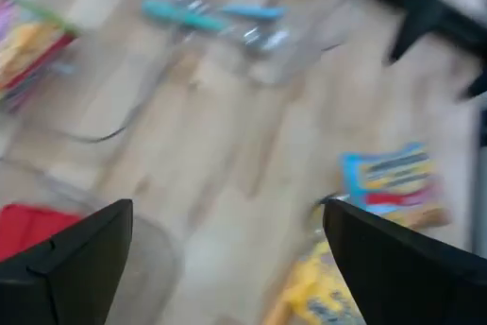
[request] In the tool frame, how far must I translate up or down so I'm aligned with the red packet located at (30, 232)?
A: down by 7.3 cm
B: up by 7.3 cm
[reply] A
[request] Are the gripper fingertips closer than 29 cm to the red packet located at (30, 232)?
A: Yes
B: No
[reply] A
